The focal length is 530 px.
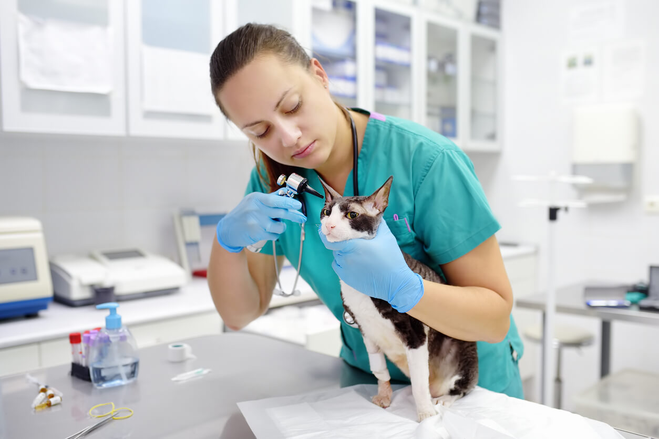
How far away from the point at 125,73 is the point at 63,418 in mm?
1448

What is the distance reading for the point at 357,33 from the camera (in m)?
2.77

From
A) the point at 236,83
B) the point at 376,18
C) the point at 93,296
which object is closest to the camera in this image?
the point at 236,83

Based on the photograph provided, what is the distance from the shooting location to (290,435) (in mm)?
800

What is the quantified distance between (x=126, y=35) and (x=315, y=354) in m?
1.46

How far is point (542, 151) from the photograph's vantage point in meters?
3.38

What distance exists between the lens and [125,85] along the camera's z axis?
79.4 inches

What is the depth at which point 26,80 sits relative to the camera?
1798 millimetres

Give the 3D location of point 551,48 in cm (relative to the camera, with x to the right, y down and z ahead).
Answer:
(137, -106, 329)

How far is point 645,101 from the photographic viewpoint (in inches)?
115

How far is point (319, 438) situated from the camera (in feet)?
2.59

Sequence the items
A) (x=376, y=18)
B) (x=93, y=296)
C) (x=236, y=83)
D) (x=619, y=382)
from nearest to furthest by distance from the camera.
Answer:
(x=236, y=83), (x=93, y=296), (x=619, y=382), (x=376, y=18)

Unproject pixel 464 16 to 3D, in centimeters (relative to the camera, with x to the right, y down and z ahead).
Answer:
(84, -127, 333)

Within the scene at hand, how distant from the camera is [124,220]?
95.6 inches

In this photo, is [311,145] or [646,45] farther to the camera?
[646,45]

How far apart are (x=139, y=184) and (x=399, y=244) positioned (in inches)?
70.1

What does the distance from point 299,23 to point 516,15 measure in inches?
66.9

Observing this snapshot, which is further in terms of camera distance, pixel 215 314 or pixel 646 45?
pixel 646 45

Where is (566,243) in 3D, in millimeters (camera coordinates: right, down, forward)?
(1447, 146, 3248)

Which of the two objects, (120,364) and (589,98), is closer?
(120,364)

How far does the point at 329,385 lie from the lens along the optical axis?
1.09 m

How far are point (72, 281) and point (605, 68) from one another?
295 centimetres

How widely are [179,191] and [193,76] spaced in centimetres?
63
